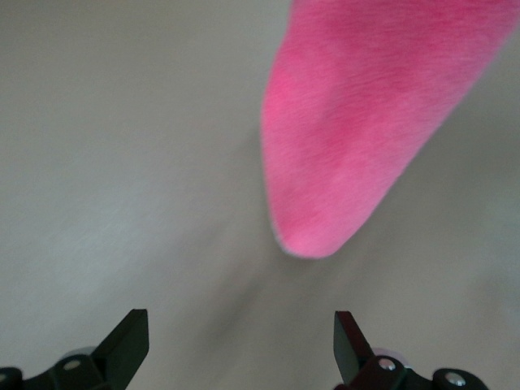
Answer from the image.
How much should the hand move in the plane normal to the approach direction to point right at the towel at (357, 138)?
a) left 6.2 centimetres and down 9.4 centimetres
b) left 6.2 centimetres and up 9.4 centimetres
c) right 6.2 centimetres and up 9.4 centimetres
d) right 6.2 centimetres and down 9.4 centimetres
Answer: c
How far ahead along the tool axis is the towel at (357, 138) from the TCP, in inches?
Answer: 0.6 inches
